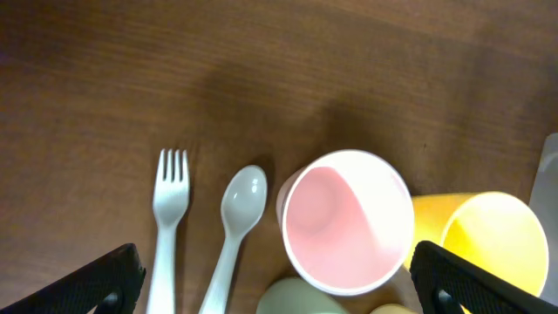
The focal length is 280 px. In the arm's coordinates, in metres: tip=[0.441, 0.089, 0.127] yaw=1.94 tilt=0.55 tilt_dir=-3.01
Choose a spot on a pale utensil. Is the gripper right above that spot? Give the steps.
Pale utensil: pixel (242, 204)
Going straight down, the gripper lands at: (255, 212)
Gap right in the picture ≈ -0.010 m
Gap up in the picture ≈ 0.006 m
Picture right, in the arm's axes = (cos(yaw), sin(yaw)) = (cos(1.94), sin(1.94)) = (-0.361, 0.933)
Picture up, in the arm's axes = (-sin(yaw), cos(yaw)) = (-0.933, -0.361)
Move = gap right · picture right + gap up · picture up = -0.010 · (-0.361, 0.933) + 0.006 · (-0.933, -0.361) = (-0.002, -0.011) m
Goal = tip + move = (0.441, 0.089) + (-0.002, -0.011) = (0.439, 0.078) m
Length of the move = √((-0.002)² + (-0.011)²) = 0.011 m
Lined up (within 0.02 m)? 0.011 < 0.02, so yes
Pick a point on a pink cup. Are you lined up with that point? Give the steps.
Pink cup: pixel (345, 216)
Going straight down, the gripper lands at: (255, 212)
Gap right in the picture ≈ 0.067 m
Gap up in the picture ≈ -0.001 m
Picture right, in the arm's axes = (cos(yaw), sin(yaw)) = (cos(1.94), sin(1.94)) = (-0.361, 0.933)
Picture up, in the arm's axes = (-sin(yaw), cos(yaw)) = (-0.933, -0.361)
Move = gap right · picture right + gap up · picture up = 0.067 · (-0.361, 0.933) + (-0.001) · (-0.933, -0.361) = (-0.023, 0.063) m
Goal = tip + move = (0.441, 0.089) + (-0.023, 0.063) = (0.418, 0.152) m
Length of the move = √((-0.023)² + 0.063²) = 0.067 m
Lined up (within 0.02 m)? 0.067 ≥ 0.02, so no
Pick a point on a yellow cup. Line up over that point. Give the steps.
Yellow cup: pixel (483, 225)
Going straight down, the gripper lands at: (255, 212)
Gap right in the picture ≈ 0.160 m
Gap up in the picture ≈ -0.005 m
Picture right, in the arm's axes = (cos(yaw), sin(yaw)) = (cos(1.94), sin(1.94)) = (-0.361, 0.933)
Picture up, in the arm's axes = (-sin(yaw), cos(yaw)) = (-0.933, -0.361)
Move = gap right · picture right + gap up · picture up = 0.160 · (-0.361, 0.933) + (-0.005) · (-0.933, -0.361) = (-0.053, 0.151) m
Goal = tip + move = (0.441, 0.089) + (-0.053, 0.151) = (0.388, 0.240) m
Length of the move = √((-0.053)² + 0.151²) = 0.160 m
Lined up to begin with (within 0.02 m)? 0.160 ≥ 0.02, so no
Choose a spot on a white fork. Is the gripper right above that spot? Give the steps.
White fork: pixel (171, 194)
Going straight down, the gripper lands at: (255, 212)
Gap right in the picture ≈ -0.065 m
Gap up in the picture ≈ 0.013 m
Picture right, in the arm's axes = (cos(yaw), sin(yaw)) = (cos(1.94), sin(1.94)) = (-0.361, 0.933)
Picture up, in the arm's axes = (-sin(yaw), cos(yaw)) = (-0.933, -0.361)
Move = gap right · picture right + gap up · picture up = -0.065 · (-0.361, 0.933) + 0.013 · (-0.933, -0.361) = (0.011, -0.065) m
Goal = tip + move = (0.441, 0.089) + (0.011, -0.065) = (0.452, 0.024) m
Length of the move = √(0.011² + (-0.065)²) = 0.066 m
Lined up (within 0.02 m)? 0.066 ≥ 0.02, so no
